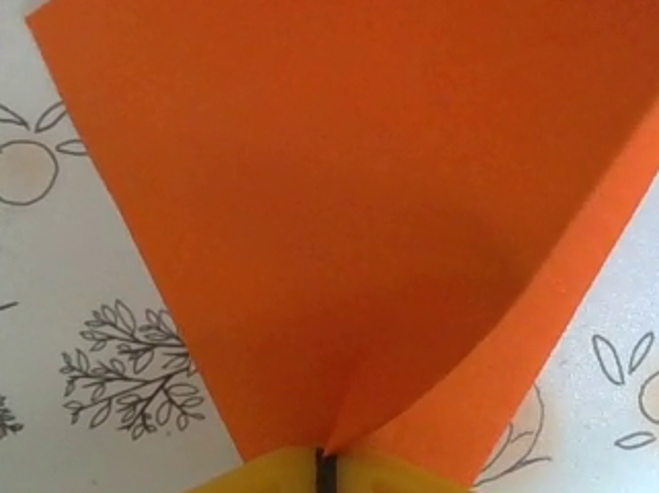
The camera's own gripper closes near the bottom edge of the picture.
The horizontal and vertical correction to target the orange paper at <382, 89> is 0.006 metres to the right and 0.042 metres up.
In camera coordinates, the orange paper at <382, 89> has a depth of 0.093 metres.
